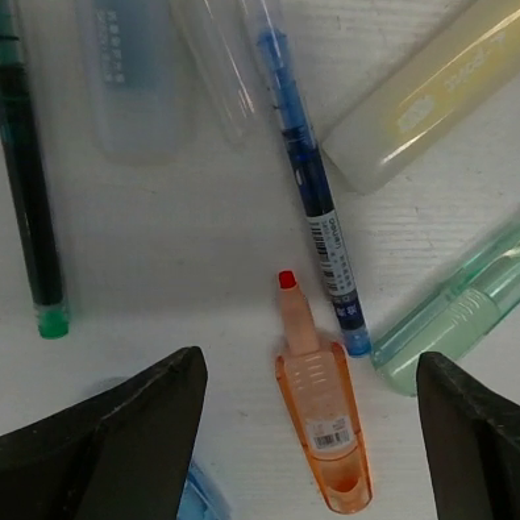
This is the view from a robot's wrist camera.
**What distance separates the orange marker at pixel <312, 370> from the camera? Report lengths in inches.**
7.4

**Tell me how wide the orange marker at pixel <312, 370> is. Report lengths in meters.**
0.026

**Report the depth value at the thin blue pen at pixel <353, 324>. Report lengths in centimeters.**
18.6

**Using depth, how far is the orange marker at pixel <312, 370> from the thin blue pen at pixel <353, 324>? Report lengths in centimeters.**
2.2

